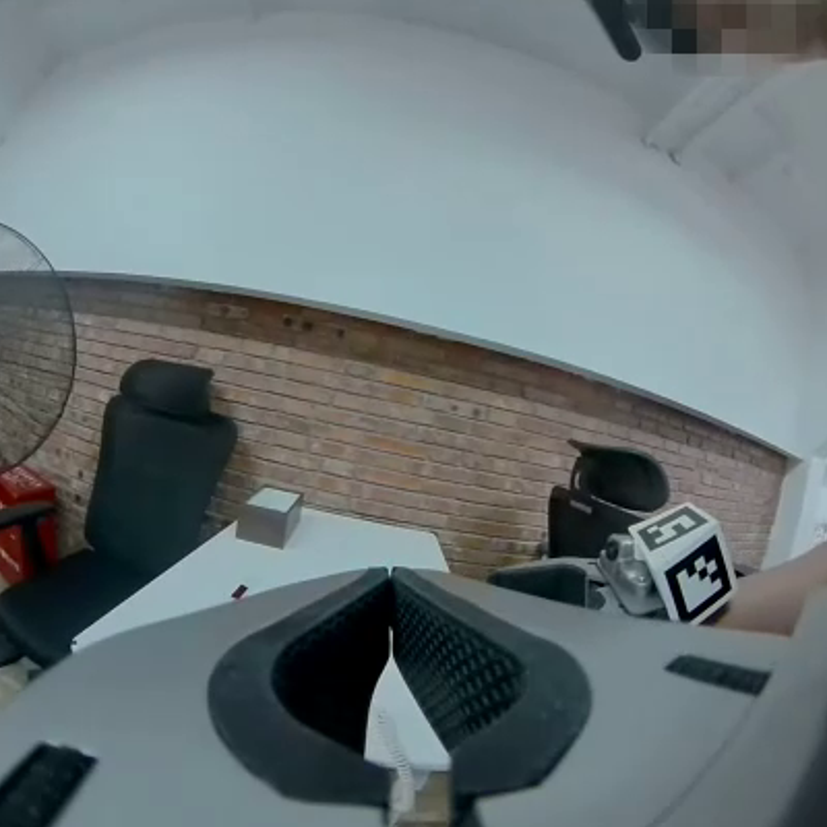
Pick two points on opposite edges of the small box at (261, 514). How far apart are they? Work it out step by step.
Physical size ≈ 13.3 cm
Edge pixels: (243, 511), (296, 522)
Size in the image = √((296 − 243)² + (522 − 511)²) = 54 px
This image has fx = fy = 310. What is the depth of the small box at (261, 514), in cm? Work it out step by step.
Depth = focal length × physical size / size in the image = 310 × 13.3 / 54 = 76.4 cm
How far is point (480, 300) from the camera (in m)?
0.968
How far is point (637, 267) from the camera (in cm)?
100.9
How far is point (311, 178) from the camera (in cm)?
93.4
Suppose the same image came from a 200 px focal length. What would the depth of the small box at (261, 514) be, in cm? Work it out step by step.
Depth = focal length × physical size / size in the image = 200 × 13.3 / 54 = 49.3 cm
